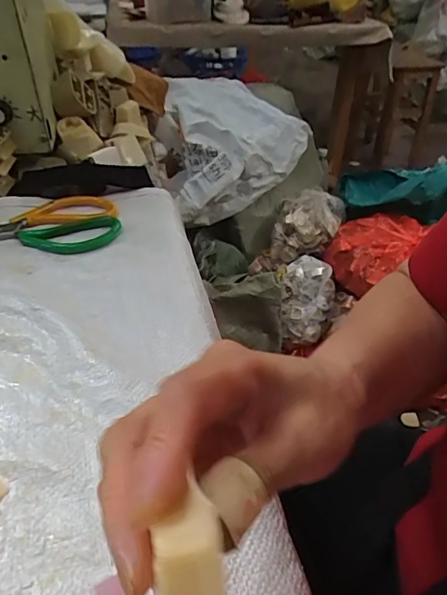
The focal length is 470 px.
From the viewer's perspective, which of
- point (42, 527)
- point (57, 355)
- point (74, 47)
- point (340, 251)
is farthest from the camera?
point (340, 251)

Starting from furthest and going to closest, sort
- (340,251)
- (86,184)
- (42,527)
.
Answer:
(340,251)
(86,184)
(42,527)

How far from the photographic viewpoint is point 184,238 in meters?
0.510

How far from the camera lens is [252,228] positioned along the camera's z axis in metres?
1.384

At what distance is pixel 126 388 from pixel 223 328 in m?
0.730

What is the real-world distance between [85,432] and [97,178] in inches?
13.57

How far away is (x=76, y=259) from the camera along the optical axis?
1.524 ft

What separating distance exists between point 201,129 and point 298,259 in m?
0.449

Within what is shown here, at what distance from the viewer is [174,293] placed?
436 mm

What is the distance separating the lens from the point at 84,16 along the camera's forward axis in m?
1.268

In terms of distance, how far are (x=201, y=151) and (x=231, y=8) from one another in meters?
0.611

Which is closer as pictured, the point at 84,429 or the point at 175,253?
the point at 84,429

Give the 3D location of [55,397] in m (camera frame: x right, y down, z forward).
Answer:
(-0.118, 0.070, 0.334)

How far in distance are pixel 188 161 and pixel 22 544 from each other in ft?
3.909

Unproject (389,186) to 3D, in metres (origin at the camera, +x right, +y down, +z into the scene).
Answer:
(0.480, -0.321, 1.372)

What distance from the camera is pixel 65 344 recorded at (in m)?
0.361

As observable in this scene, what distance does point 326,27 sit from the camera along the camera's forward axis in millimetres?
1507

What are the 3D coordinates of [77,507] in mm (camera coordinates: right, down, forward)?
(-85, 122, 275)

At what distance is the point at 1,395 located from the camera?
334 mm

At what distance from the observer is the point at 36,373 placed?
354 millimetres

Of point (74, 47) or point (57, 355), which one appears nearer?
point (57, 355)

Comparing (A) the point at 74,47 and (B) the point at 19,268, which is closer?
(B) the point at 19,268

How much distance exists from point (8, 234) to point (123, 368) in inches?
9.38
